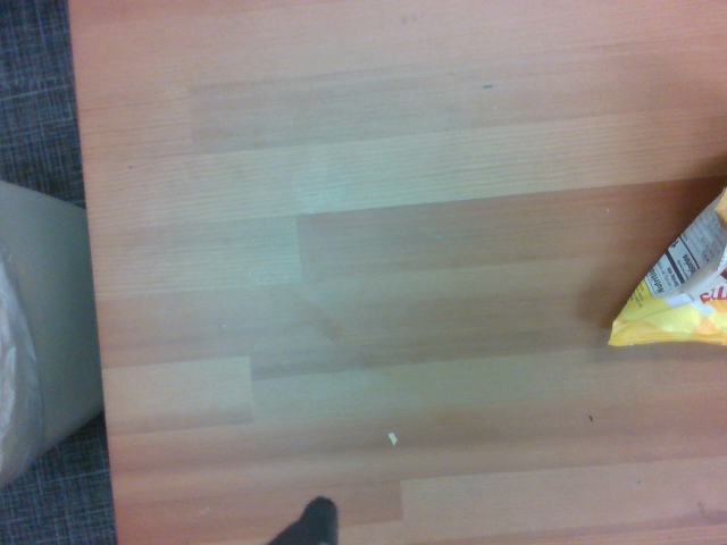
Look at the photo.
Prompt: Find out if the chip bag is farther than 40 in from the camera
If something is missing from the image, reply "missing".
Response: no

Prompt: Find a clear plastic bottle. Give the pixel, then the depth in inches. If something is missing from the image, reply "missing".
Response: missing

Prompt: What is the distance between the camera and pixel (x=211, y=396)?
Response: 16.4 in

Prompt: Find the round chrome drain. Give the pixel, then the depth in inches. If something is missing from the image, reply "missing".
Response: missing

